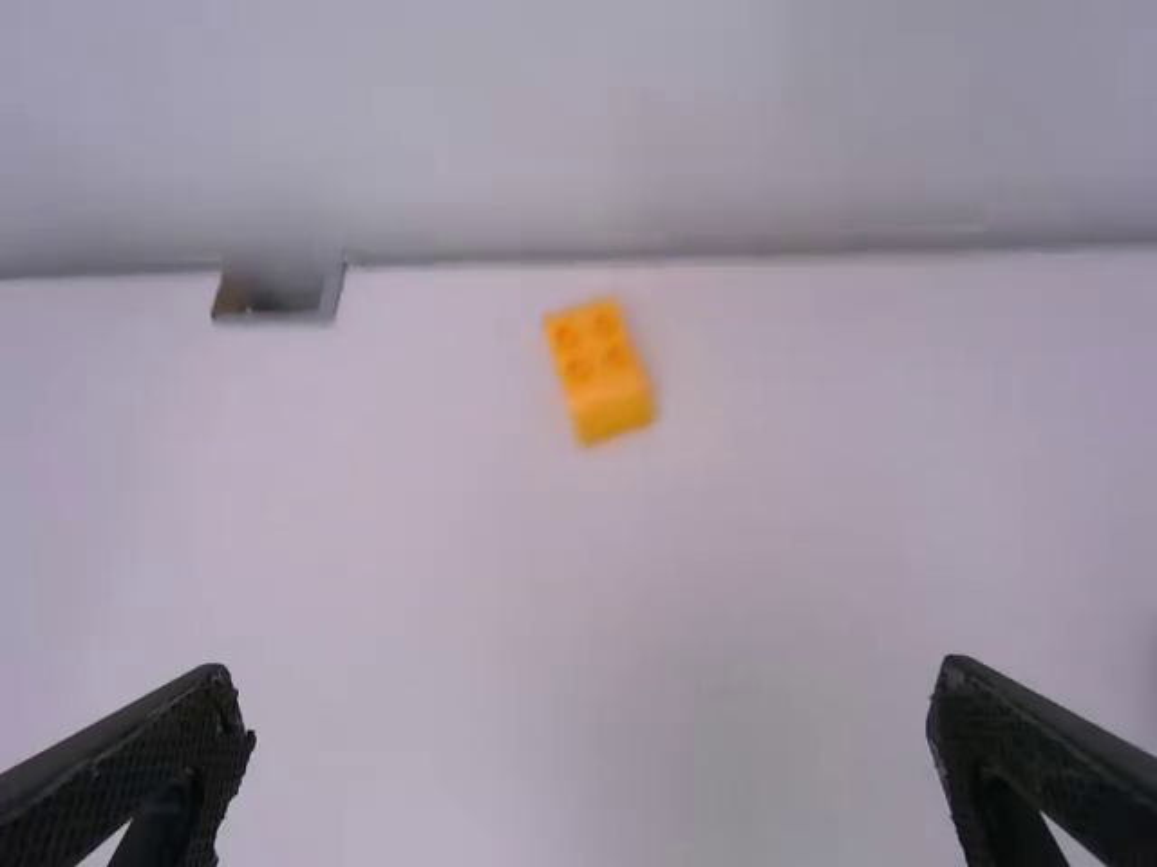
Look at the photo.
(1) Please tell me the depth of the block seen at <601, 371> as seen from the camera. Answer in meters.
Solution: 0.286 m
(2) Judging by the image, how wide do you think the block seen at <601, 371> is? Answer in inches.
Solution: 1.3 in
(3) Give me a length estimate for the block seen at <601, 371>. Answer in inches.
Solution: 2.2 in
